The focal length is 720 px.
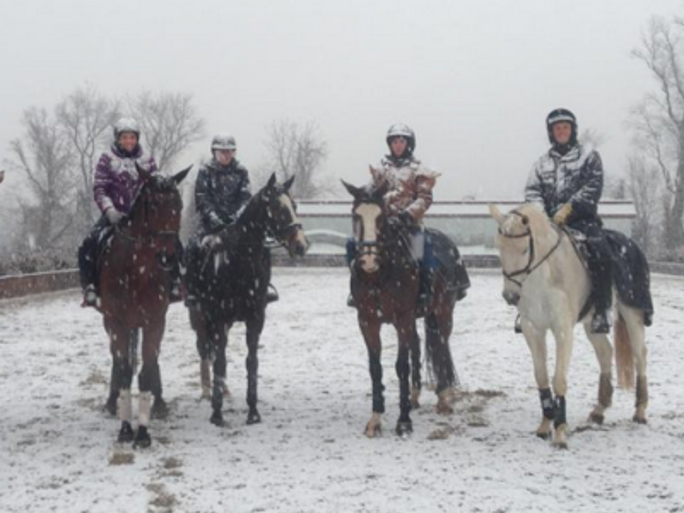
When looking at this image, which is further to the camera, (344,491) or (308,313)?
(308,313)

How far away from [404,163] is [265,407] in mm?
3226

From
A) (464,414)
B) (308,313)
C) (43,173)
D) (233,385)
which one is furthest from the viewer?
(43,173)

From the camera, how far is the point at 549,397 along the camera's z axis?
701 centimetres

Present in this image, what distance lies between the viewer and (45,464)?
6003 millimetres

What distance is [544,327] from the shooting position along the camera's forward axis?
7.10 metres

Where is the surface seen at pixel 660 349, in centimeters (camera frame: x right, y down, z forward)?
(526, 153, 1243)

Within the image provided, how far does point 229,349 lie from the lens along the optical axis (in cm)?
1275

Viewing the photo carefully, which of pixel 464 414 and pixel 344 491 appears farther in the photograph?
pixel 464 414

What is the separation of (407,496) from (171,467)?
2012 mm

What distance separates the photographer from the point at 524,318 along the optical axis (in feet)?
23.5

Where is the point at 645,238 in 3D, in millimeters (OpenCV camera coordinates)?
(22281, -1384, 54816)

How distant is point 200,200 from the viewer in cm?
775

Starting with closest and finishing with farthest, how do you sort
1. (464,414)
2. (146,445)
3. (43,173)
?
(146,445)
(464,414)
(43,173)

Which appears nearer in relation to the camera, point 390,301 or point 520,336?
point 390,301

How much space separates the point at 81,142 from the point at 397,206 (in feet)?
198

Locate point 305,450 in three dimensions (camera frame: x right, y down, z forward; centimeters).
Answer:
(-34, 177, 660)

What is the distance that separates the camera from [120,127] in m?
7.27

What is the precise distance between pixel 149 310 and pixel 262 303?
1411mm

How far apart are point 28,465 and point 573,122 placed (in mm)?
6154

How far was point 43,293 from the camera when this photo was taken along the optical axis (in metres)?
21.9

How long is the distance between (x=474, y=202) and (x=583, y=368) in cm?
3201

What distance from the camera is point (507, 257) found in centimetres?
685
